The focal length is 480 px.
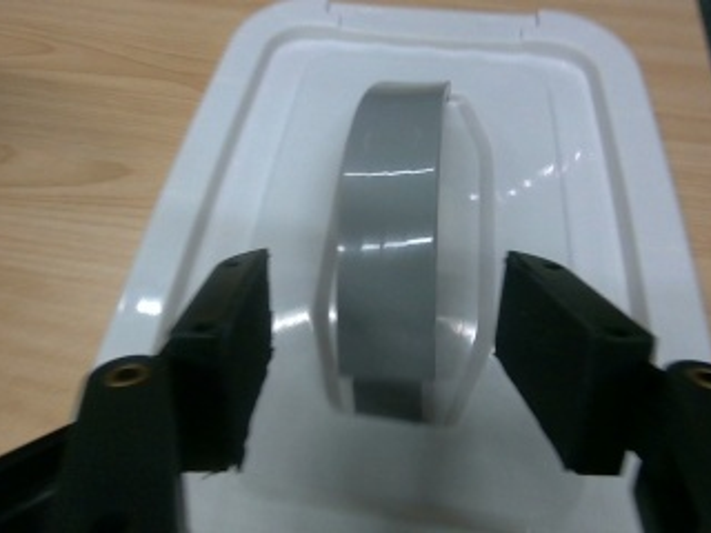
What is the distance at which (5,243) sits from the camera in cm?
16.5

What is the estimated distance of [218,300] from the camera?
0.079 m

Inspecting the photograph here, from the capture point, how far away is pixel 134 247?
164 mm

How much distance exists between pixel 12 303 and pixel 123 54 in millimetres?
125

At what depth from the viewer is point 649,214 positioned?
17.1 centimetres

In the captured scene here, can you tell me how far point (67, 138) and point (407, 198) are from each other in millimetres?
148

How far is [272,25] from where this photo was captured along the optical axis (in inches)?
8.76

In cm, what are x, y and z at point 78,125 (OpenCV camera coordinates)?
(-11.4, -5.8, 19.3)

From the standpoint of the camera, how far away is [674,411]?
0.064 meters

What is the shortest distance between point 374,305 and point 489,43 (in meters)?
0.153

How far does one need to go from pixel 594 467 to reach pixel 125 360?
0.073m

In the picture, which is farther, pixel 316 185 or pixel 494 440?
pixel 316 185

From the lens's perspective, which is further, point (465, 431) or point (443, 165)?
point (443, 165)

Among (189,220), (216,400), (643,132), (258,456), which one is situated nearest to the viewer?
(216,400)

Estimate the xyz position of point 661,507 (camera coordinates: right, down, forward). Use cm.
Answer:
(3.9, 3.1, 6.4)

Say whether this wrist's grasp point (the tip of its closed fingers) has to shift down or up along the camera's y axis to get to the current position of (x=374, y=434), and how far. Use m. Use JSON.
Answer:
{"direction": "down", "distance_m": 0.040}

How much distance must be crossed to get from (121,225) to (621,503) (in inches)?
6.90

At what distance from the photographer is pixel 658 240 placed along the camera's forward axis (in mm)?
165

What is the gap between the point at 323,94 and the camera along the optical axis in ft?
0.660

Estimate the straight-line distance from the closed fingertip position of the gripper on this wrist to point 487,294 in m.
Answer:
0.058

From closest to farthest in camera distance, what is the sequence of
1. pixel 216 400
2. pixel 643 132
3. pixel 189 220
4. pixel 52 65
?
pixel 216 400, pixel 189 220, pixel 643 132, pixel 52 65

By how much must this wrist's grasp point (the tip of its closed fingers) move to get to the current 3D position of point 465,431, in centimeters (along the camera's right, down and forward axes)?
(2.6, 4.0, 2.3)

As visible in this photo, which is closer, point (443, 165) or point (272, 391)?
point (272, 391)

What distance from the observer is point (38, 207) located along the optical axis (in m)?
0.172

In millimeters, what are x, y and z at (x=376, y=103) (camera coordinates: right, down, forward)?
(6, -48, 142)

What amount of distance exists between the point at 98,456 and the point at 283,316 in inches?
3.97

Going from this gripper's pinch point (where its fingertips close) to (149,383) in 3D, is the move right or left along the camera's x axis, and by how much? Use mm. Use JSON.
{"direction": "left", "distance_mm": 32}
